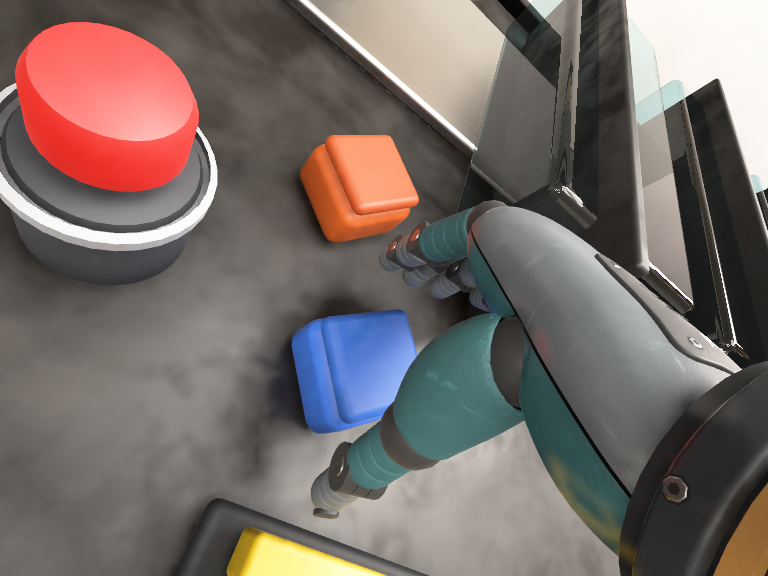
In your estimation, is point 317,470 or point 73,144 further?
point 317,470

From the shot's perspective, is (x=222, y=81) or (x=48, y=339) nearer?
(x=48, y=339)

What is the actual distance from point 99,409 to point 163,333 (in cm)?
3.9

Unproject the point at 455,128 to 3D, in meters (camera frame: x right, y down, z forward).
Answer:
(0.062, -0.138, 0.353)

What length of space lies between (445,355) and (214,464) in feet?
0.45

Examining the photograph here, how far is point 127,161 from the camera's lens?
12.4 centimetres

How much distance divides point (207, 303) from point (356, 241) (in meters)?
0.10

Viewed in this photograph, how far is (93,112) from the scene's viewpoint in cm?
11.5

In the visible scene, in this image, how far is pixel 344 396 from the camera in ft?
0.59

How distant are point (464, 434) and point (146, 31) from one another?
278mm

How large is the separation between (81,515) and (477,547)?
0.20 meters

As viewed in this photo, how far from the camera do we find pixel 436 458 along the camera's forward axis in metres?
0.12

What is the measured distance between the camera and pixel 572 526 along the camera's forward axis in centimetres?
28.9

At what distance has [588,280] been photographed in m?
0.09

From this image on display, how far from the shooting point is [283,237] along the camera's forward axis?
0.24 metres

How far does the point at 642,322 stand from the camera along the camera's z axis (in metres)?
0.08

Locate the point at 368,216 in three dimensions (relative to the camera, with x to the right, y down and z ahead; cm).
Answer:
(-0.9, -4.2, 23.9)

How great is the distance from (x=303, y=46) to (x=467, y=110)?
6.05 inches

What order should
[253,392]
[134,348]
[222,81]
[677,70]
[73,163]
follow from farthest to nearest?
[677,70] > [222,81] > [253,392] > [134,348] > [73,163]

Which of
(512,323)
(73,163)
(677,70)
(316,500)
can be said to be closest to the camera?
(512,323)

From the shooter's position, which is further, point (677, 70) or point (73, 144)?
point (677, 70)

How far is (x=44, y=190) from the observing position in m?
0.14

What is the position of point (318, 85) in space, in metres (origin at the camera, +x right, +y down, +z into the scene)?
(-0.048, -0.149, 0.300)
